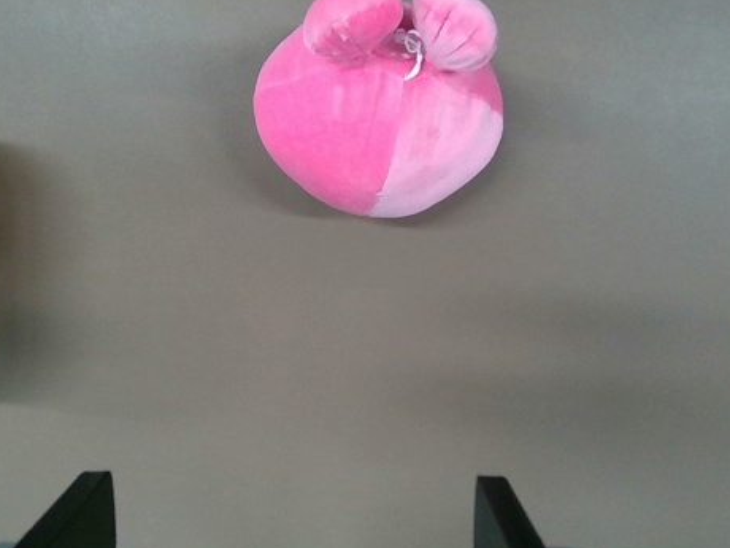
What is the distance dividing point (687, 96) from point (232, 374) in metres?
0.475

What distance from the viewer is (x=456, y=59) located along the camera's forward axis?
35.2cm

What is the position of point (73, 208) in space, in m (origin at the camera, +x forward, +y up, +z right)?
(0.545, 0.059, -0.264)

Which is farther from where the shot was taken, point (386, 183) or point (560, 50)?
point (560, 50)

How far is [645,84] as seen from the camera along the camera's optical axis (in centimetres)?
52.6

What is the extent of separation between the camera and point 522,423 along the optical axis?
598 millimetres

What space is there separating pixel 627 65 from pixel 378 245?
0.853 ft

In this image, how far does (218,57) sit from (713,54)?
1.371ft

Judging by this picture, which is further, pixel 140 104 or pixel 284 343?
pixel 284 343

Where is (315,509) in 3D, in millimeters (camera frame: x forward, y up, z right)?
(618, -237, -51)

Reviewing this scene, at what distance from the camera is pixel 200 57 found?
51.6cm

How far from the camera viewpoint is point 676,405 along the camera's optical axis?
59.5cm

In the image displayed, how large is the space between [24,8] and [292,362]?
388 mm

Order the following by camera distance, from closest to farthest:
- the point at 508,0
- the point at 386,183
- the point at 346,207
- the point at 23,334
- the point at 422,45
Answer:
the point at 422,45 < the point at 386,183 < the point at 346,207 < the point at 508,0 < the point at 23,334

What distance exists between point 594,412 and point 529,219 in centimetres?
19.9

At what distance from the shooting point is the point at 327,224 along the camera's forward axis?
1.809 feet

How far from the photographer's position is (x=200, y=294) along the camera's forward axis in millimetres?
565

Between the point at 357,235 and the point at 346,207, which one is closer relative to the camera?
the point at 346,207

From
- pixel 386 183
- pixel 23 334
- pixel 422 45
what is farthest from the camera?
pixel 23 334

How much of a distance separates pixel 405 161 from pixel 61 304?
0.363 meters

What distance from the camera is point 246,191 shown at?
0.543 meters

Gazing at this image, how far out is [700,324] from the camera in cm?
57.6

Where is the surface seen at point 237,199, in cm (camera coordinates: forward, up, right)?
(54.5, 6.7, -11.5)
